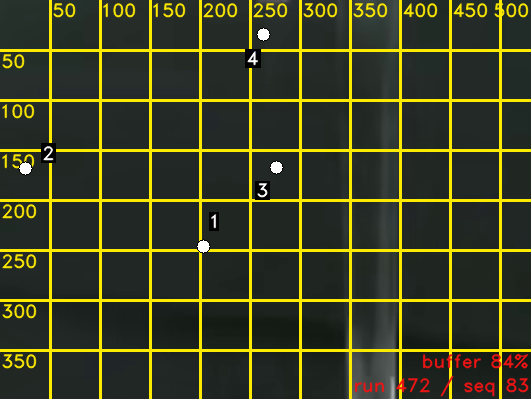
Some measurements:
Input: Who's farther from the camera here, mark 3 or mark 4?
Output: Mark 4.
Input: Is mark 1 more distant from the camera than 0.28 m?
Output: Yes.
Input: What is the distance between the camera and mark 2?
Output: 0.542 m.
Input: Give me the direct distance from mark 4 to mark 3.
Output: 0.145 m.
